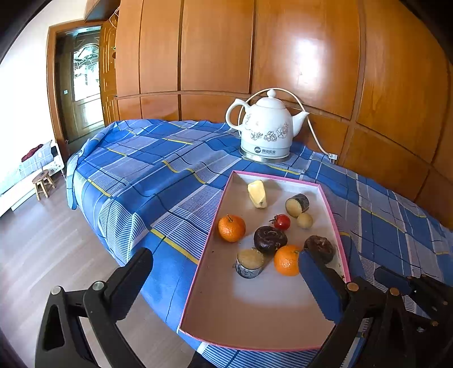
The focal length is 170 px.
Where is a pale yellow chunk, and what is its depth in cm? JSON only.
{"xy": [257, 192], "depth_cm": 29.6}
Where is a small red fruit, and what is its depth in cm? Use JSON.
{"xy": [282, 222], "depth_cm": 25.0}
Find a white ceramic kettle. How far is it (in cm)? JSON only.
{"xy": [268, 128], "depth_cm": 40.4}
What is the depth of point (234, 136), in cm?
57.8
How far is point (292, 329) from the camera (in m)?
0.142
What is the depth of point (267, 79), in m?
0.504
